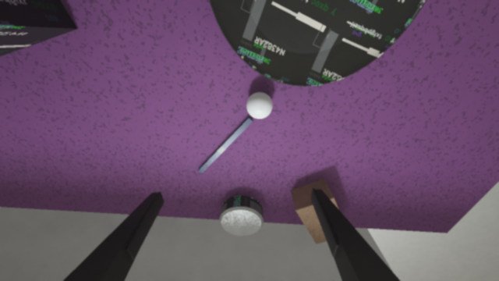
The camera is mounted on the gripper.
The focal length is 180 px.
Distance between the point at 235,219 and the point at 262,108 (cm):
22.3
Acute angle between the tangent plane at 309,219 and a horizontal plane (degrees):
0
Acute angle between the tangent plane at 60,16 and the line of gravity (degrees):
0
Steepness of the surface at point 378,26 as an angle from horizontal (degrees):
21
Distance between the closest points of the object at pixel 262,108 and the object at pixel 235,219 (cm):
16.9
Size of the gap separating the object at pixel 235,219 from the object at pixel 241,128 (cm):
7.8
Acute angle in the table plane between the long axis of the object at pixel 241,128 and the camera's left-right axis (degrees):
48
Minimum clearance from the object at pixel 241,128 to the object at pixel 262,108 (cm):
1.2
